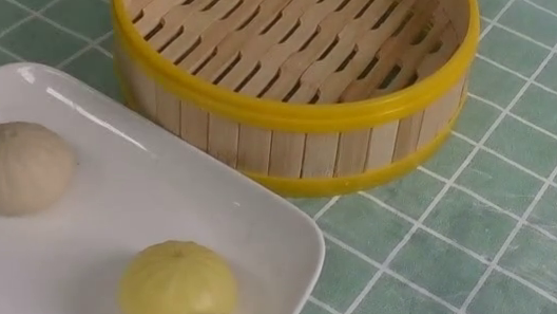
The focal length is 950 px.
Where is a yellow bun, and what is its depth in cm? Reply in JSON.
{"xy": [177, 283], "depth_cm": 44.9}
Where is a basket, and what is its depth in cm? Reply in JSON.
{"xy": [300, 16], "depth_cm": 63.3}
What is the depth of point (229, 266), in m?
0.505
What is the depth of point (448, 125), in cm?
59.5
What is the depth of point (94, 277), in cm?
48.9
